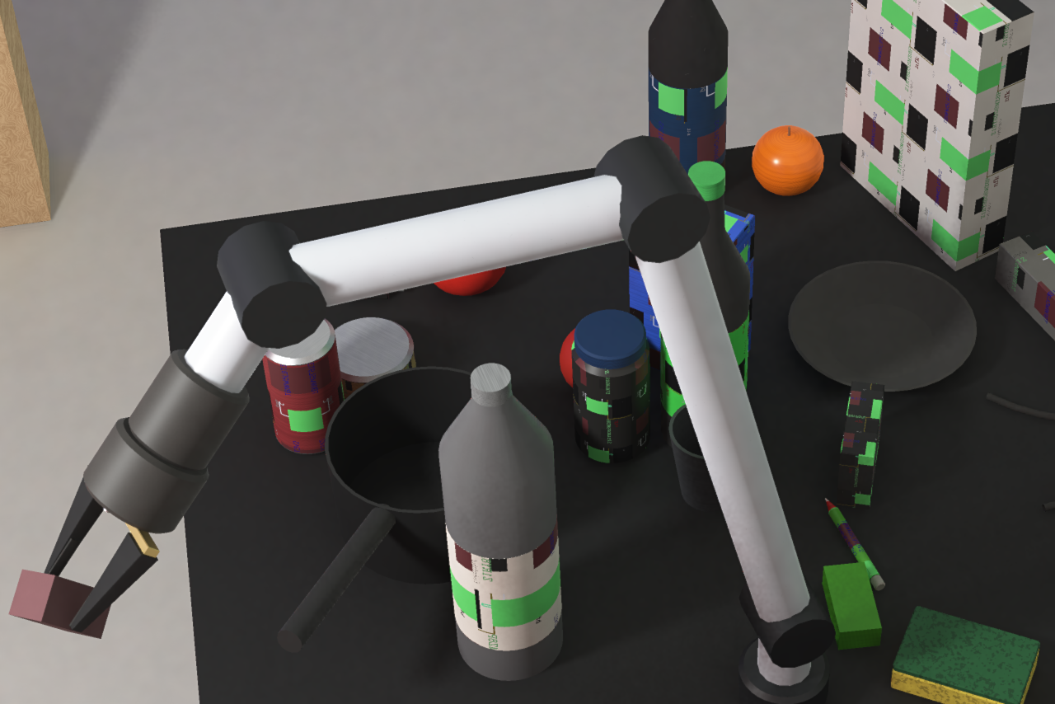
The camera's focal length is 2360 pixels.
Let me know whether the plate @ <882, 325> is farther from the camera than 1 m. yes
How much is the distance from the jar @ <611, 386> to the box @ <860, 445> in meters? ~0.22 m
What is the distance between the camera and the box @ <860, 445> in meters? ~2.01 m
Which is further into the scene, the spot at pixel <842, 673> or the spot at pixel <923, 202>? the spot at pixel <923, 202>
